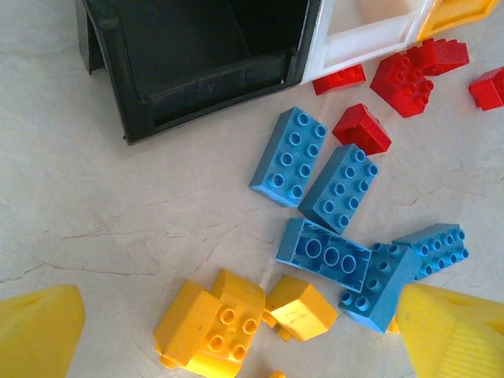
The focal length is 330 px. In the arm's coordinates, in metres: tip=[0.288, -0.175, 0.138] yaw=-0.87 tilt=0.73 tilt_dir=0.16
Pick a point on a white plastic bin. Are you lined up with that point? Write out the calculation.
White plastic bin: at (371, 15)
Spot straight below the gripper: (156, 262)
Gap right in the picture: about 0.170 m
Gap up in the picture: about 0.198 m
Picture right, in the arm's axes = (cos(yaw), sin(yaw)) = (cos(-0.87), sin(-0.87)) = (0.645, -0.764)
Picture up, in the arm's axes = (-sin(yaw), cos(yaw)) = (0.764, 0.645)
Move = gap right * picture right + gap up * picture up = 0.170 * (0.645, -0.764) + 0.198 * (0.764, 0.645) = (0.261, -0.002) m
Target = tip + move = (0.288, -0.175) + (0.261, -0.002) = (0.549, -0.177) m
Length of the move = sqrt(0.261^2 + (-0.002)^2) = 0.261 m
Lined up (within 0.02 m)? 0.261 >= 0.02, so no
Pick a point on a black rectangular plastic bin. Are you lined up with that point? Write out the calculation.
Black rectangular plastic bin: at (189, 46)
Spot straight below the gripper: (156, 262)
Gap right in the picture: about 0.016 m
Gap up in the picture: about 0.141 m
Picture right, in the arm's axes = (cos(yaw), sin(yaw)) = (cos(-0.87), sin(-0.87)) = (0.645, -0.764)
Picture up, in the arm's axes = (-sin(yaw), cos(yaw)) = (0.764, 0.645)
Move = gap right * picture right + gap up * picture up = 0.016 * (0.645, -0.764) + 0.141 * (0.764, 0.645) = (0.118, 0.079) m
Target = tip + move = (0.288, -0.175) + (0.118, 0.079) = (0.406, -0.096) m
Length of the move = sqrt(0.118^2 + 0.079^2) = 0.142 m
Lined up (within 0.02 m)? 0.142 >= 0.02, so no
